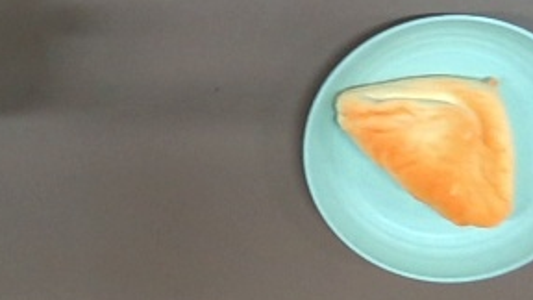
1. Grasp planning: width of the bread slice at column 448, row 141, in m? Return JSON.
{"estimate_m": 0.100}
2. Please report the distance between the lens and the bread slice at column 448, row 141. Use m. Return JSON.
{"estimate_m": 0.465}
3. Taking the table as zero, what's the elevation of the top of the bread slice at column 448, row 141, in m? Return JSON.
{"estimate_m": 0.043}
